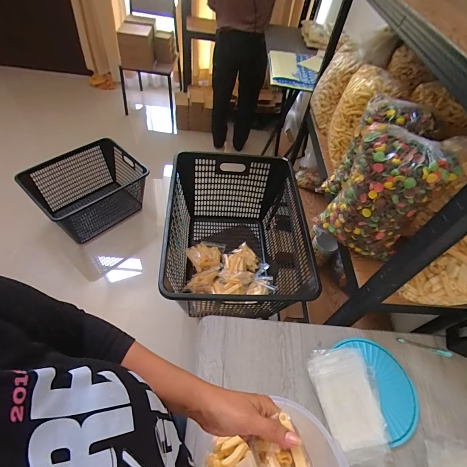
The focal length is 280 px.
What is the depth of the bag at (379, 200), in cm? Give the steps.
Opposite edges: (421, 136), (357, 253)
True size parallel to the image plane ≈ 30.2 cm
Size in pixels = √((421 - 357)² + (253 - 136)²) = 133 px
Distance from the camera = focal length · true size / size in pixels = 280 · 30.2 / 133 = 63.6 cm
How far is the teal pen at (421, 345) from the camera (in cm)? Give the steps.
Opposite edges: (396, 340), (453, 355)
True size parallel to the image plane ≈ 14.6 cm
Size in pixels = √((453 - 396)² + (355 - 340)²) = 59 px
Distance from the camera = focal length · true size / size in pixels = 280 · 14.6 / 59 = 69.3 cm
